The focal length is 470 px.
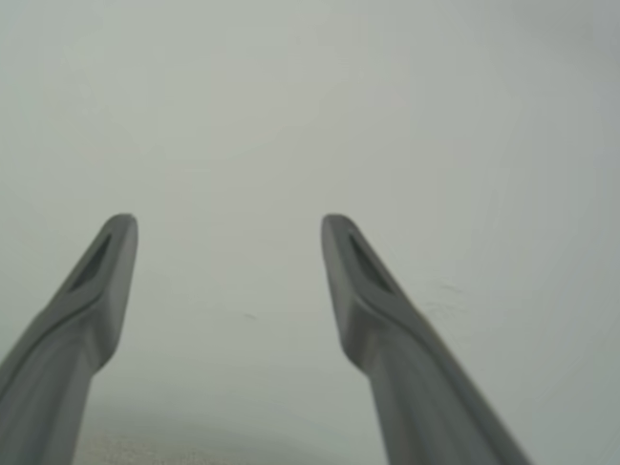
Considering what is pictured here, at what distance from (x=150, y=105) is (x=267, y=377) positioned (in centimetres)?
34.3

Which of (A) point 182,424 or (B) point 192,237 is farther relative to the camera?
(A) point 182,424

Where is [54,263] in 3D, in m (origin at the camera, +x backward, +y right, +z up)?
(-0.486, -0.285, -0.035)

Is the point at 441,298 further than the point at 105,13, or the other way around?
the point at 441,298

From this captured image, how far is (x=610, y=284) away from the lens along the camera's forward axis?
59.9 centimetres

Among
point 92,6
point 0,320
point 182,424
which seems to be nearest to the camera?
point 92,6

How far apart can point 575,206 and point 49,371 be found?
60.2cm

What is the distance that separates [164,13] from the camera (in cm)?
44.2

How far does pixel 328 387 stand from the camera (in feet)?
1.909

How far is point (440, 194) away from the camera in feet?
1.767

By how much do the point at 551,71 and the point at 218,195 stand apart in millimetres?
374

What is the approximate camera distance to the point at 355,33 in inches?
18.94

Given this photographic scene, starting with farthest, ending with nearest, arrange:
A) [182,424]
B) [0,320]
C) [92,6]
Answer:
[182,424] > [0,320] > [92,6]

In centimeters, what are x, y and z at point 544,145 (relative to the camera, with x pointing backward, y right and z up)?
(-54.4, 24.8, 9.5)

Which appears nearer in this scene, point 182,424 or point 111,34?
point 111,34

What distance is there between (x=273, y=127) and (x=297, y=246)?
0.442 ft

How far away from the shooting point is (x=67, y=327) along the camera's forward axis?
0.072 metres

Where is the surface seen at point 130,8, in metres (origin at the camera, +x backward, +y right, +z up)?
(-0.434, -0.179, 0.228)

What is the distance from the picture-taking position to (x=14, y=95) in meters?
0.433

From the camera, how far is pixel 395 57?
1.621 ft

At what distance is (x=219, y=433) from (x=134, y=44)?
46.4cm

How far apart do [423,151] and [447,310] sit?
18.7cm

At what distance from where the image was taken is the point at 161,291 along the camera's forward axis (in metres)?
0.518
